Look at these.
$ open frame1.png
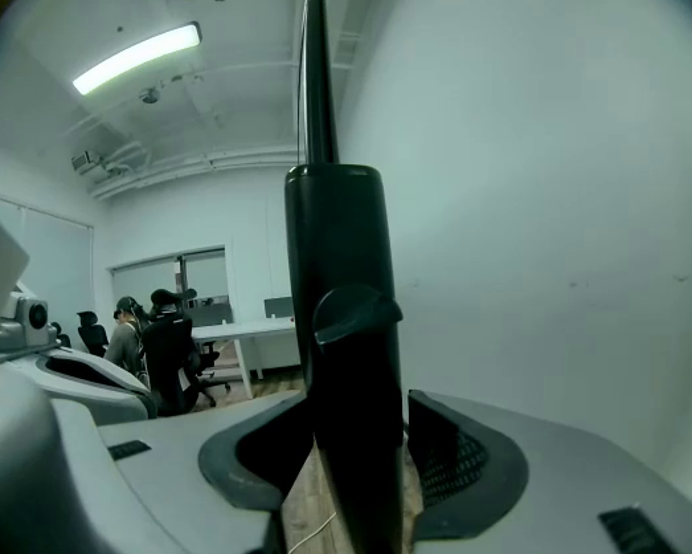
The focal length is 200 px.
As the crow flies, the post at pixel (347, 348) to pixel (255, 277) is 255 centimetres.
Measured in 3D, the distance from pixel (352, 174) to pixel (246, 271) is 259 centimetres.
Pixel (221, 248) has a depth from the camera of 235 centimetres.
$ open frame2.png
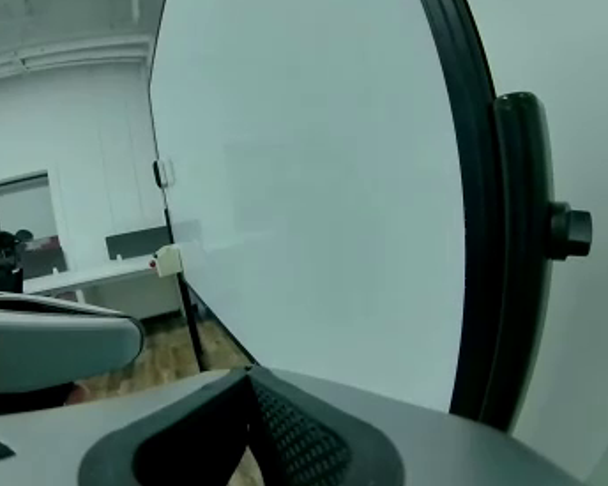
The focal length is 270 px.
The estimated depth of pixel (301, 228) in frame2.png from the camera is 27 centimetres.
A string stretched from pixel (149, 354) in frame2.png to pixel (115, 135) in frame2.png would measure 205 centimetres.
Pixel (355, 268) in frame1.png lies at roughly 8 centimetres from the camera.
